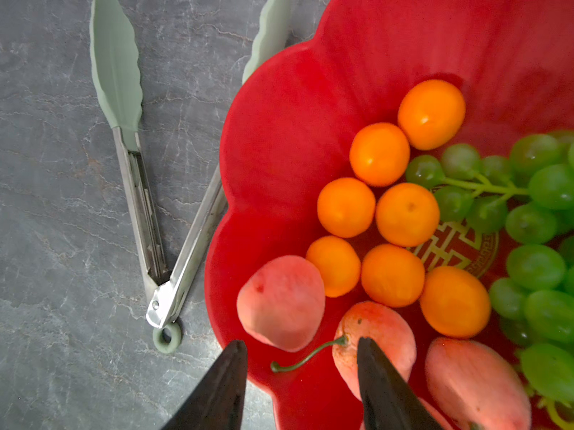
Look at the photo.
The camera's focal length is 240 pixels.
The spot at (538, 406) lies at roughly 9.4cm from the camera.
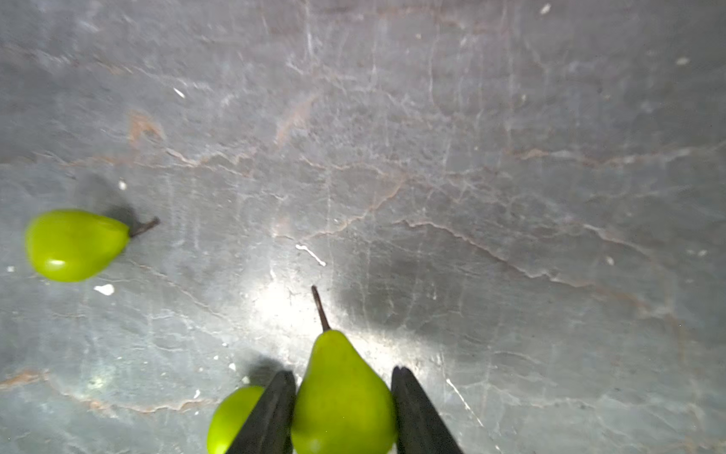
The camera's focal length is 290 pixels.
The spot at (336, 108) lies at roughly 11.7cm from the camera.
